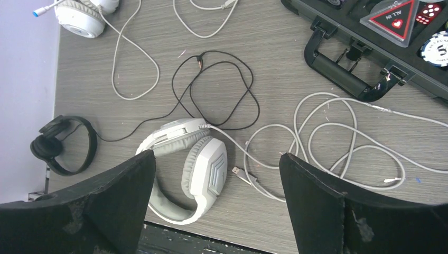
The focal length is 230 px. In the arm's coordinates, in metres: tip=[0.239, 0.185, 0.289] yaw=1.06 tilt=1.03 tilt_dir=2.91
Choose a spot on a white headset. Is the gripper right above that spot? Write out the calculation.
White headset: at (179, 136)
Going straight down, the gripper lands at: (284, 154)
Error right in the image ≈ -0.155 m
Error up in the image ≈ 0.030 m
Image right, in the arm's axes = (cos(yaw), sin(yaw)) = (cos(1.06), sin(1.06)) = (0.489, 0.872)
Image up, in the arm's axes = (-sin(yaw), cos(yaw)) = (-0.872, 0.489)
Move = error right × image right + error up × image up = -0.155 × (0.489, 0.872) + 0.030 × (-0.872, 0.489) = (-0.102, -0.120) m
Goal = tip + move = (0.239, 0.185) + (-0.102, -0.120) = (0.137, 0.065) m
Distance to move = √((-0.102)² + (-0.120)²) = 0.157 m
Lined up (within 0.02 m)? 0.157 ≥ 0.02, so no
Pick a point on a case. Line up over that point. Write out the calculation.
Case: at (335, 19)
Going straight down, the gripper lands at: (284, 154)
Error right in the image ≈ 0.088 m
Error up in the image ≈ 0.197 m
Image right, in the arm's axes = (cos(yaw), sin(yaw)) = (cos(1.06), sin(1.06)) = (0.489, 0.872)
Image up, in the arm's axes = (-sin(yaw), cos(yaw)) = (-0.872, 0.489)
Move = error right × image right + error up × image up = 0.088 × (0.489, 0.872) + 0.197 × (-0.872, 0.489) = (-0.129, 0.173) m
Goal = tip + move = (0.239, 0.185) + (-0.129, 0.173) = (0.110, 0.358) m
Distance to move = √((-0.129)² + 0.173²) = 0.216 m
Lined up to begin with (within 0.02 m)? 0.216 ≥ 0.02, so no
